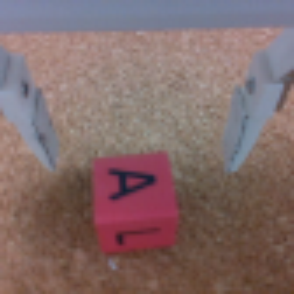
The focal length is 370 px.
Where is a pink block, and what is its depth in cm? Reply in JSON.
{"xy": [134, 208], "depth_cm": 14.9}
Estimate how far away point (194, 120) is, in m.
0.232
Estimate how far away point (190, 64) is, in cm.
26.8
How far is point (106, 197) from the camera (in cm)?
15.2
